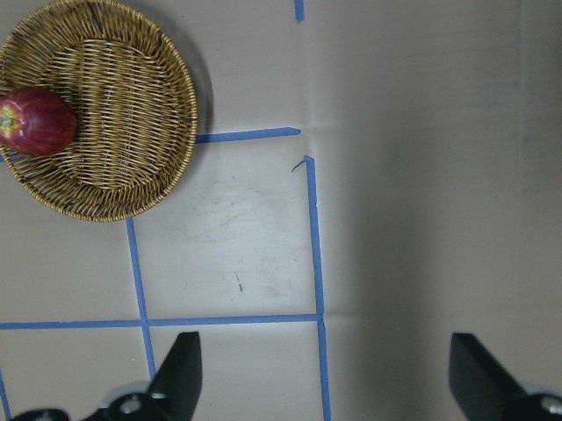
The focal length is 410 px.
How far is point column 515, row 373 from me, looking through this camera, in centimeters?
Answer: 51.4 centimeters
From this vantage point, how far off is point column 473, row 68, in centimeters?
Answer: 44.3 centimeters
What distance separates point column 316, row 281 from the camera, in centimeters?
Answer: 51.4 centimeters
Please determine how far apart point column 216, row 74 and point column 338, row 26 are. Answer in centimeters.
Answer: 14.6 centimeters
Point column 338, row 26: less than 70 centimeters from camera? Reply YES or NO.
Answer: YES
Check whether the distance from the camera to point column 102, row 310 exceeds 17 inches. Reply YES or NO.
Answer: YES
